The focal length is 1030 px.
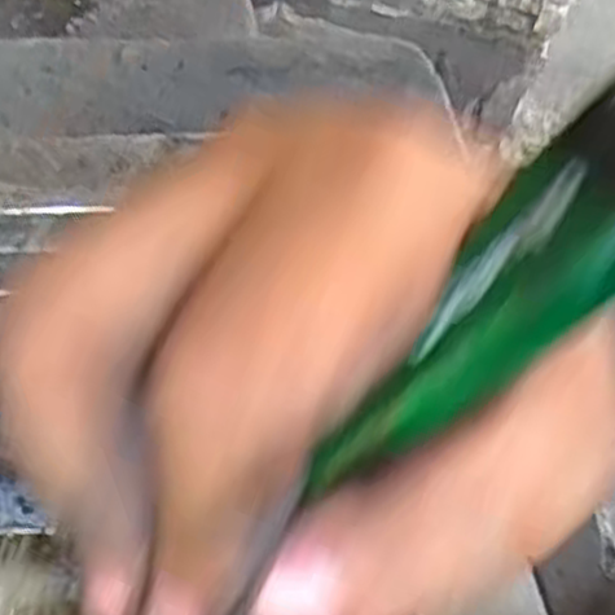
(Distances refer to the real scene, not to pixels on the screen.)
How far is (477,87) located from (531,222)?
1.583m

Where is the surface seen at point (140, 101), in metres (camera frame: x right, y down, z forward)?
(-0.087, -0.107, 0.536)

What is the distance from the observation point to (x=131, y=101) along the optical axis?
0.536m

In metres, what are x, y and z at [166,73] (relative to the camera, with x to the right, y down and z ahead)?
(-0.076, -0.126, 0.554)

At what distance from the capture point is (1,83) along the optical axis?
52.9cm

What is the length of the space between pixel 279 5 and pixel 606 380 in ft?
5.180

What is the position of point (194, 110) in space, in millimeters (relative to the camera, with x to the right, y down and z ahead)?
(-60, -104, 543)

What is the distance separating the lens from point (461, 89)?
1.642m

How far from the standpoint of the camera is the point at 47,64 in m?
0.544

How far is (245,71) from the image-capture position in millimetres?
562

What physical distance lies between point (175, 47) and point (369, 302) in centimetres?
47.7

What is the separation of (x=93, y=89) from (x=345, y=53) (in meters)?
0.139

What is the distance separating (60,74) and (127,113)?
0.149 feet

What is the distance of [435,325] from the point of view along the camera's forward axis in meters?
0.131

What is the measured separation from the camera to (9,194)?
484mm

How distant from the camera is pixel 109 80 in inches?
21.28

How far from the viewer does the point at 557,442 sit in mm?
133

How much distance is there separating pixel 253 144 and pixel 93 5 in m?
0.728
